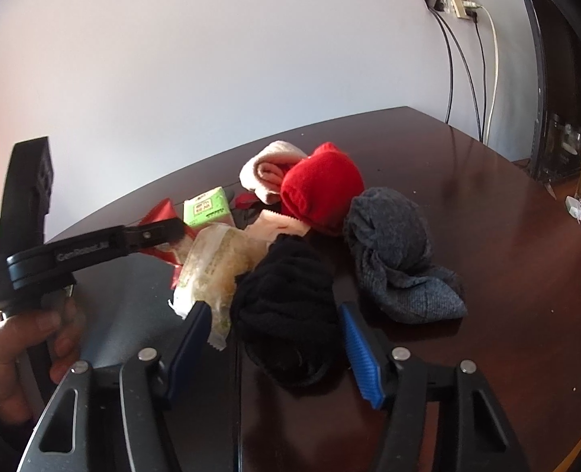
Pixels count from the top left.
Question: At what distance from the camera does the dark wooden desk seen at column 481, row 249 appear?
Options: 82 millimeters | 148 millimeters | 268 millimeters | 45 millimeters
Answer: 148 millimeters

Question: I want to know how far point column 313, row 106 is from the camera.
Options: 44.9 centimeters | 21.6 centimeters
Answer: 44.9 centimeters

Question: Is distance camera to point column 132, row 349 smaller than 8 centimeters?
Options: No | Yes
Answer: No

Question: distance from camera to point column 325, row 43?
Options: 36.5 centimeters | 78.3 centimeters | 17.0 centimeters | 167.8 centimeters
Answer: 36.5 centimeters

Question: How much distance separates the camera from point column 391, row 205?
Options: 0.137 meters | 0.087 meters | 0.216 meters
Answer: 0.137 meters

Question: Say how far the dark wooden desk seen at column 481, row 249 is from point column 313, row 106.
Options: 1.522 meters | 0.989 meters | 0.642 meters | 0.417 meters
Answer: 0.417 meters

